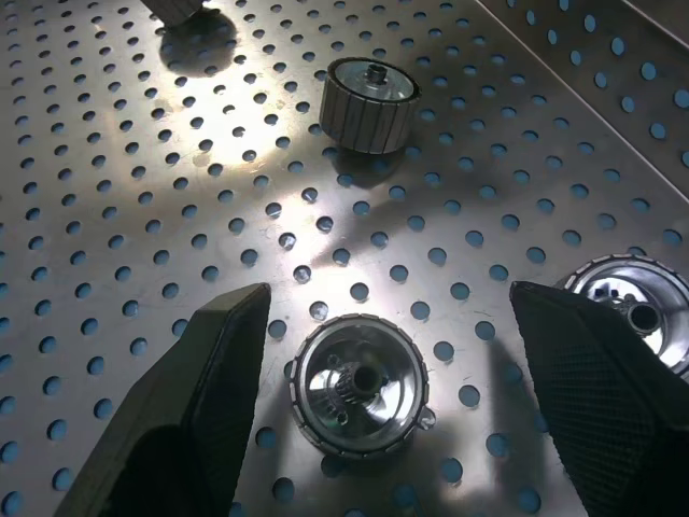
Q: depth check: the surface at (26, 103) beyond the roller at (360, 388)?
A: yes
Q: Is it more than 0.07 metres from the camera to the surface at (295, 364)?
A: yes
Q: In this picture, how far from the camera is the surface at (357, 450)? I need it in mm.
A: 108
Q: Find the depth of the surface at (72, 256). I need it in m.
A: 0.156
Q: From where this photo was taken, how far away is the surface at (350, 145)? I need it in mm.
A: 157
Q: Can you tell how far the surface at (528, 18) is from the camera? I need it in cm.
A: 18.3
